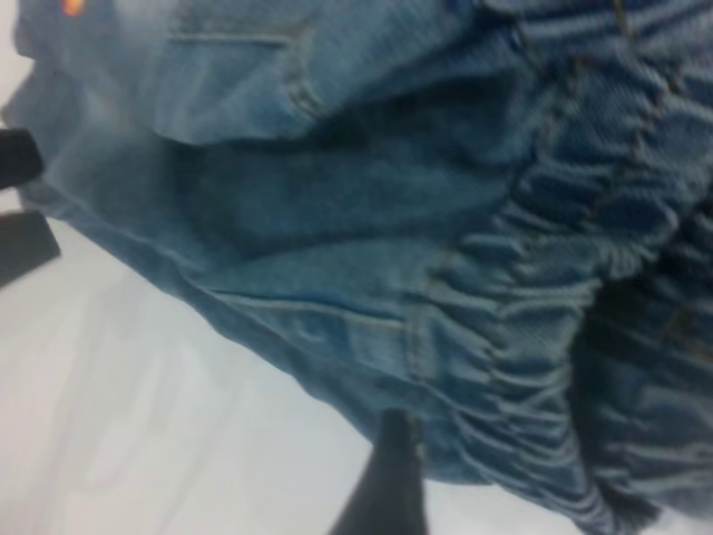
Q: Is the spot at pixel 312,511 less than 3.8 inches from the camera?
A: No
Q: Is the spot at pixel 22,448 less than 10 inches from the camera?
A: No
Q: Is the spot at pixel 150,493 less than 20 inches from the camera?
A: Yes
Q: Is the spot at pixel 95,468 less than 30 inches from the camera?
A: Yes
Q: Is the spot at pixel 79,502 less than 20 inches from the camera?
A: Yes
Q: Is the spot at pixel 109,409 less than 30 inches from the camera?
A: Yes
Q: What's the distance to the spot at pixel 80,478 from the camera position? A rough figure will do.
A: 15 inches
